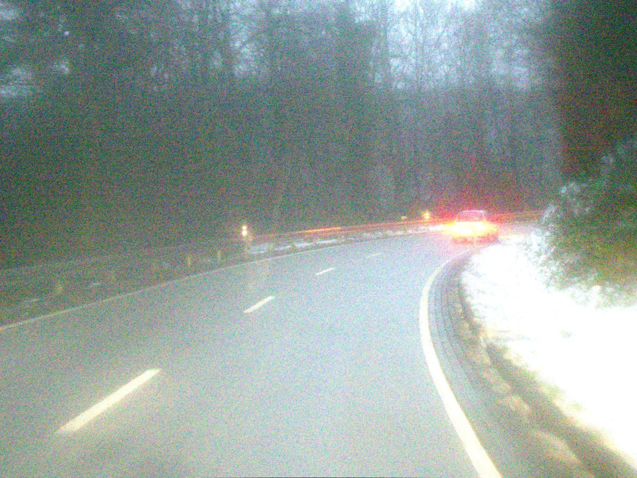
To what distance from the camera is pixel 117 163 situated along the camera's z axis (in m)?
41.7

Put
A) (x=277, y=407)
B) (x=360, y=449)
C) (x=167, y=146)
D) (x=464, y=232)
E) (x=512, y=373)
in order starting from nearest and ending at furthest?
(x=360, y=449), (x=277, y=407), (x=512, y=373), (x=167, y=146), (x=464, y=232)

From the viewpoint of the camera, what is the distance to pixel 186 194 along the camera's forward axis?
47.6 meters

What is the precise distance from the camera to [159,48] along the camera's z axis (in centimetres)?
3879

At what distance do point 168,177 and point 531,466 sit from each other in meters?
42.6

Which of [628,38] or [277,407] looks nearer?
[277,407]

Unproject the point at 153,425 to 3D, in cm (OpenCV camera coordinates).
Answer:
(-126, 142, 1043)

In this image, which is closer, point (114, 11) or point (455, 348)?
point (455, 348)

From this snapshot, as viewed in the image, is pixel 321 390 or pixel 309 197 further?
pixel 309 197

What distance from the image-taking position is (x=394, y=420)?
421 inches

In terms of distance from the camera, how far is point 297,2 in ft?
193

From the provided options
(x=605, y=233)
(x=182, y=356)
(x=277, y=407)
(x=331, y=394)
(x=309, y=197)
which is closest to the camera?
(x=277, y=407)

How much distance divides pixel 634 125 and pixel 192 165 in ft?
70.6

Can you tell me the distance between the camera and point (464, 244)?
59.2 metres

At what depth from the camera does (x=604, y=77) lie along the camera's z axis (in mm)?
39800

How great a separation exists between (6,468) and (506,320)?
35.7 feet

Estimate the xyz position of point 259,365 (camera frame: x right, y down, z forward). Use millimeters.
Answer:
(-636, 1346, 14685)

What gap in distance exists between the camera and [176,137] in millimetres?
50629

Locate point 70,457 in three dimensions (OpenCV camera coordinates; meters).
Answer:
(-1.65, 1.44, 9.07)

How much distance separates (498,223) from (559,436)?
49.2 metres

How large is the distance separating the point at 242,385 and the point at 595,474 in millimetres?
4795

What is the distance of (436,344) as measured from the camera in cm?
1663

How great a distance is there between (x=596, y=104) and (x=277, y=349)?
83.0ft
